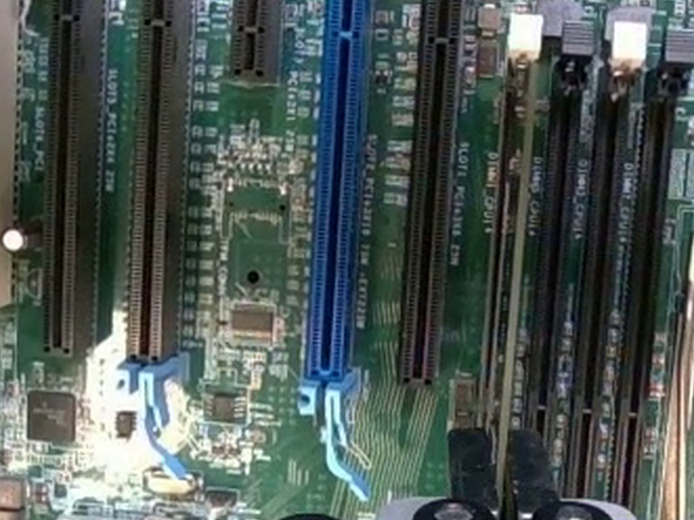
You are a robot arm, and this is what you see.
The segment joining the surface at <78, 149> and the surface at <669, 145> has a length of 13.0 cm.
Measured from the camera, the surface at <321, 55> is 18.0 cm away.
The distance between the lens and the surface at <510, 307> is 17.9 cm.
